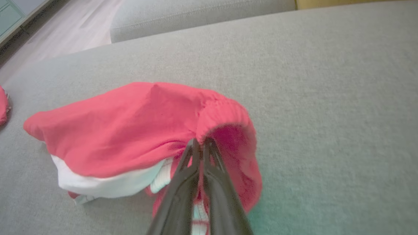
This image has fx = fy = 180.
The actual distance between the surface at <98, 225> and the surface at <3, 200> is close to 0.18 metres.
The camera is separated from the surface at <251, 53> by 0.26 metres.
Going straight from the surface at <251, 53> to the surface at <275, 152> covers 0.15 metres.
Measured from the camera, the surface at <50, 194> is 0.20 metres away.
Of the two, the surface at <3, 200> and the surface at <208, 16>, the farther is the surface at <208, 16>.
The surface at <369, 79> lies at a distance from the surface at <208, 16> of about 0.41 metres.
